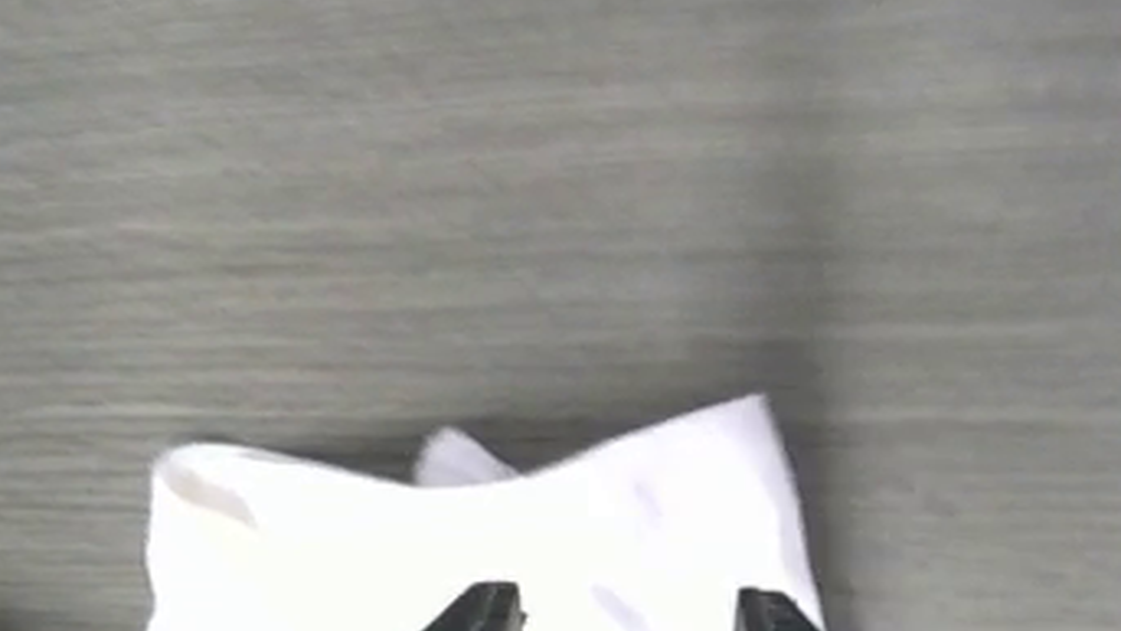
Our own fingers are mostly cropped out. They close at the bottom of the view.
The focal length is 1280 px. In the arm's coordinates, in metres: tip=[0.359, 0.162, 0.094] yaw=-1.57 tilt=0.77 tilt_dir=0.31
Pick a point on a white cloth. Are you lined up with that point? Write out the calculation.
White cloth: at (295, 570)
Going straight down, the gripper lands at: (742, 517)
Offset right in the picture ≈ -0.084 m
Offset up in the picture ≈ -0.015 m
Picture right, in the arm's axes = (cos(yaw), sin(yaw)) = (cos(-1.57), sin(-1.57)) = (0.001, -1.000)
Picture up, in the arm's axes = (-sin(yaw), cos(yaw)) = (1.000, 0.001)
Move = offset right × picture right + offset up × picture up = -0.084 × (0.001, -1.000) + (-0.015) × (1.000, 0.001) = (-0.015, 0.084) m
Target = tip + move = (0.359, 0.162) + (-0.015, 0.084) = (0.344, 0.246) m
Length of the move = √((-0.015)² + 0.084²) = 0.085 m
Lined up (within 0.02 m)? 0.085 ≥ 0.02, so no
